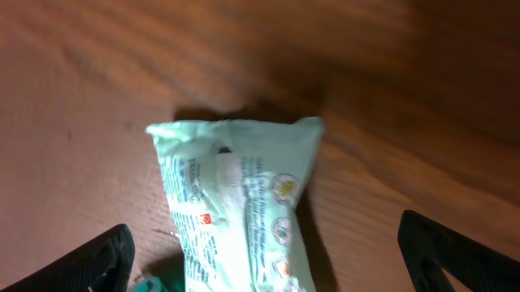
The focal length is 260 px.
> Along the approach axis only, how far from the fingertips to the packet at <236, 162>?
About 3.3 cm along the axis.
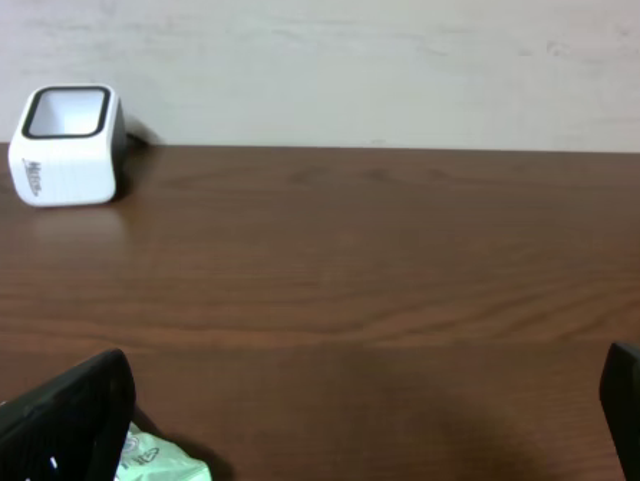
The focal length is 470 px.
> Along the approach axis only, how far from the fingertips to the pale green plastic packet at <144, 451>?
About 8.6 cm along the axis.
